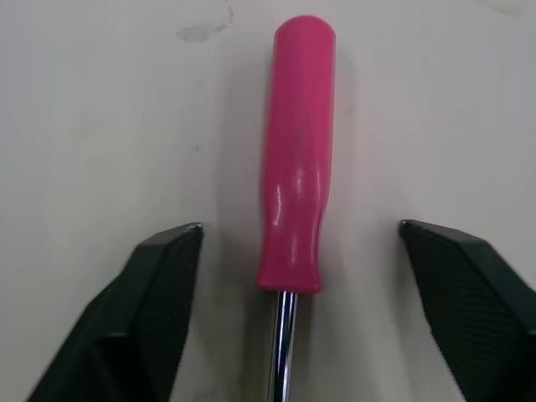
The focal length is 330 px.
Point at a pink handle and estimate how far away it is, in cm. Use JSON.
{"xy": [300, 125], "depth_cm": 9.3}
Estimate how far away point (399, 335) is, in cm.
9.2
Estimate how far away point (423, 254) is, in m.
0.086
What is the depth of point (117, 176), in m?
0.104
